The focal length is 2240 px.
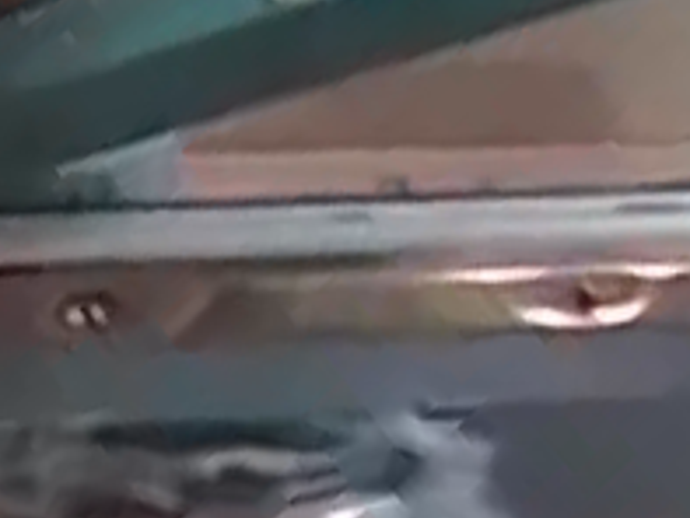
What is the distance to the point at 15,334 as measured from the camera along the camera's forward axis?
0.521 meters

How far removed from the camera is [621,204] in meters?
0.561

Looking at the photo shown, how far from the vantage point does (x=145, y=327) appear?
0.529m

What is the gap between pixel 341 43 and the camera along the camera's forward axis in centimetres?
50.1

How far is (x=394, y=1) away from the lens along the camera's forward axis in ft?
1.614

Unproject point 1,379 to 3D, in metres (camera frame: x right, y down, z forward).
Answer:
(-0.080, 0.028, 0.519)

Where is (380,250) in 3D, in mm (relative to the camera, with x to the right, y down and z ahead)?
(8, -2, 544)

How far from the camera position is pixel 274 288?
536mm

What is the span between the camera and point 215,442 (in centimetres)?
52.7

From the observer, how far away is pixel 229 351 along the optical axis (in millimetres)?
531

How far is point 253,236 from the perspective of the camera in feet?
1.768
